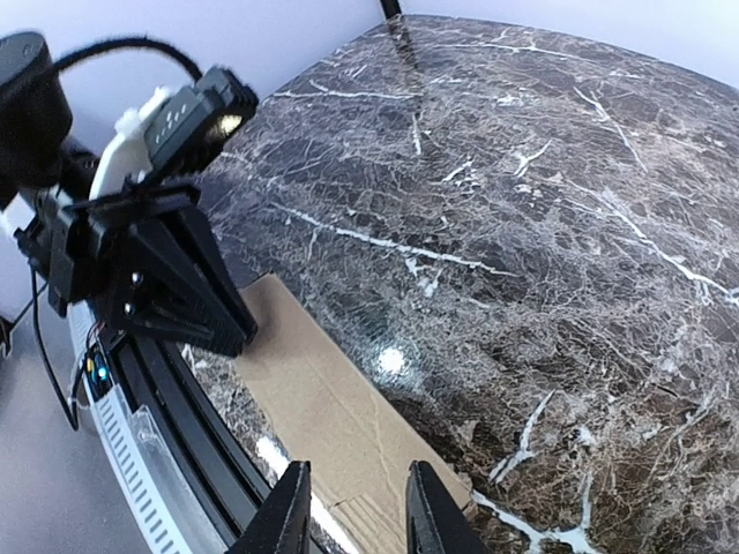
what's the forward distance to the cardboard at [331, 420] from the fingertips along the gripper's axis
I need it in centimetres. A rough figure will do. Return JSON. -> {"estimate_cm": 7}
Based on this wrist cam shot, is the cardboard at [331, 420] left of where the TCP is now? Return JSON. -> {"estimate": true}
